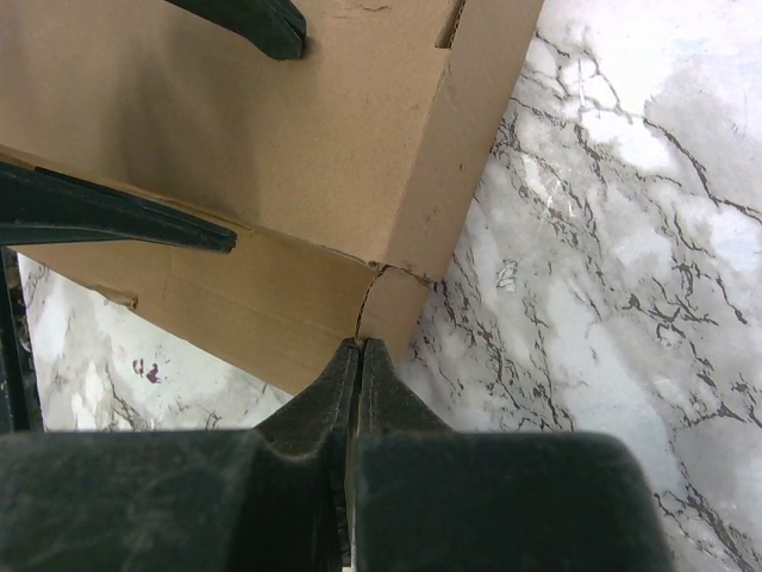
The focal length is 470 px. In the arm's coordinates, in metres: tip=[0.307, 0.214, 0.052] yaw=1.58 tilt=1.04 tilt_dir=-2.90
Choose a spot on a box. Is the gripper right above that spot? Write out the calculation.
Box: pixel (339, 155)
Where the gripper would land: (408, 349)
Gap right in the picture ≈ 0.002 m
Gap up in the picture ≈ 0.056 m
Picture right, in the arm's axes = (cos(yaw), sin(yaw)) = (cos(1.58), sin(1.58)) = (-0.009, 1.000)
Picture up, in the arm's axes = (-sin(yaw), cos(yaw)) = (-1.000, -0.009)
Move = gap right * picture right + gap up * picture up = 0.002 * (-0.009, 1.000) + 0.056 * (-1.000, -0.009) = (-0.056, 0.001) m
Goal = tip + move = (0.307, 0.214) + (-0.056, 0.001) = (0.251, 0.215) m
Distance to move = sqrt((-0.056)^2 + 0.001^2) = 0.056 m
Lined up (within 0.02 m)? 0.056 >= 0.02, so no
